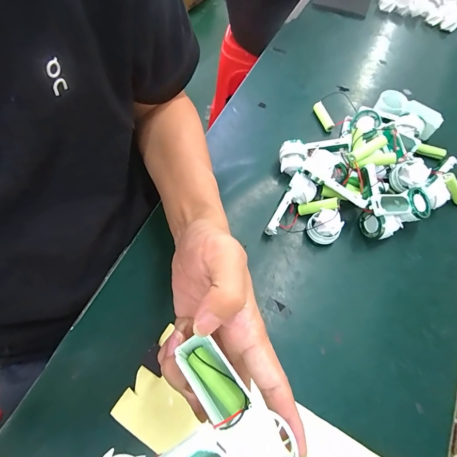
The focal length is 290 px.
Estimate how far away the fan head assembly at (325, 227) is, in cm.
37.1
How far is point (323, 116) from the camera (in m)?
0.455
